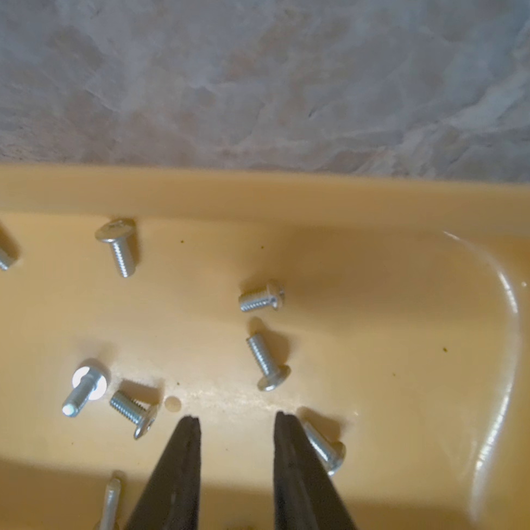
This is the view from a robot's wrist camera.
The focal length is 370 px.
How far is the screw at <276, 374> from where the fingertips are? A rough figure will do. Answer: 3 cm
